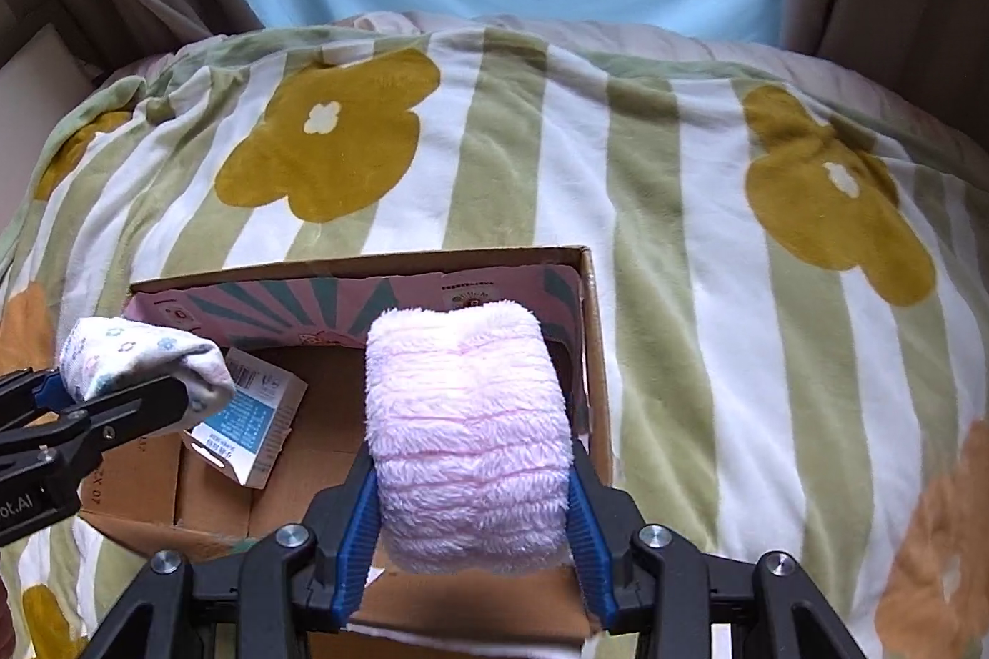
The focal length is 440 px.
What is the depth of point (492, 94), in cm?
40.3
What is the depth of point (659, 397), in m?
0.27
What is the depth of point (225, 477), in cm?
28.5
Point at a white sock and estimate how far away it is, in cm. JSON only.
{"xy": [133, 359], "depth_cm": 12.3}
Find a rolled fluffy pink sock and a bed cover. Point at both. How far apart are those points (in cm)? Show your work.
Rolled fluffy pink sock: pixel (469, 434), depth ~ 10.3 cm
Bed cover: pixel (755, 284), depth ~ 29.0 cm
Difference across the image ~ 23.5 cm
Depth difference = 29.0 - 10.3 = 18.7 cm
Distance = sqrt(difference across the image**2 + depth difference**2) = sqrt(23.5**2 + 18.7**2) = 30.0 cm
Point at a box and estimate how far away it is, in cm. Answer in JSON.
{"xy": [594, 355], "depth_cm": 17.7}
